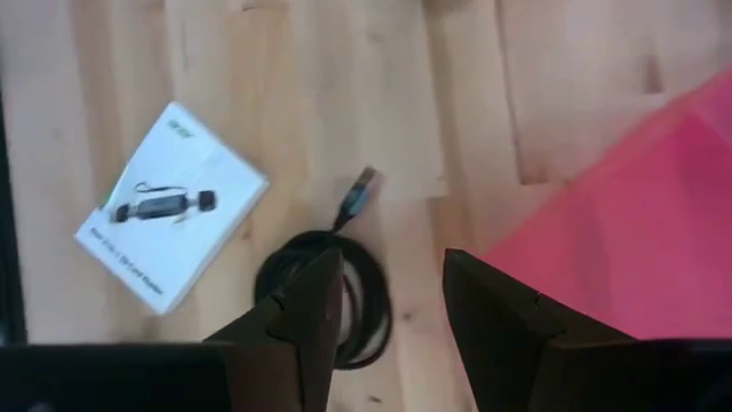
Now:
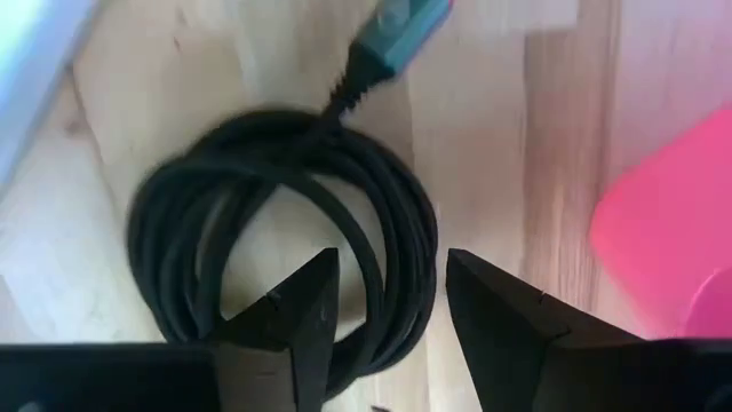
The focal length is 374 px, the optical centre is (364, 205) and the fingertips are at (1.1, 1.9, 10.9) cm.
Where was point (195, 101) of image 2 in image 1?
[292, 228]
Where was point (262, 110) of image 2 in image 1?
[312, 230]
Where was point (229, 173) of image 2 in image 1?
[302, 257]
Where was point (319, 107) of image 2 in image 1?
[329, 229]
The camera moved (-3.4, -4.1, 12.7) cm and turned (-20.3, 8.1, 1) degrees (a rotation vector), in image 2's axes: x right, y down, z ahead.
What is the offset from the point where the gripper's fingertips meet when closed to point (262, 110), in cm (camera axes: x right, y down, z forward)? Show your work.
Same point in image 1: (312, 230)
Lens distortion: small, but there's too little parallax to triangulate reliably
Estimated depth ≈ 10.0 cm
Right of the camera = (x - centre x) * depth / focal length = (262 - 364) * 10.0 / 374 = -2.7 cm
Down from the camera = (y - centre y) * depth / focal length = (110 - 205) * 10.0 / 374 = -2.5 cm
Offset = (right, down, depth) - fingertips = (-2.7, -2.5, 10.0) - (1.1, 1.9, 10.9) = (-3.8, -4.4, -0.9) cm
Would closing now pinch that exact spot? no
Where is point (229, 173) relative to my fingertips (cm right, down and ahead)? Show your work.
Same point in image 1: (302, 257)
Lens distortion: small
Corrected for the turn = (302, 257) rotated by (20.3, -8.1, -1) degrees = (244, 124)
Shift in y = 124 - 173 = -49 px
Pixels from centre = 124 - 205 = -81 px
Depth = (focal length * move down - pixels from centre * move ahead) / shift = (374 * (-4.1) - (-81) * 12.7) / (-49) = (-1533.4 - (-1028.7)) / (-49) = -504.7 / (-49) = 10.3 cm
Right of the camera = (x - centre x) * depth / focal length = (229 - 364) * 10.3 / 374 = -3.7 cm
Down from the camera = (y - centre y) * depth / focal length = (173 - 205) * 10.3 / 374 = -0.9 cm
Offset = (right, down, depth) - fingertips = (-3.7, -0.9, 10.3) - (1.1, 1.9, 10.9) = (-4.8, -2.8, -0.6) cm
Would closing now pinch that exact spot? no
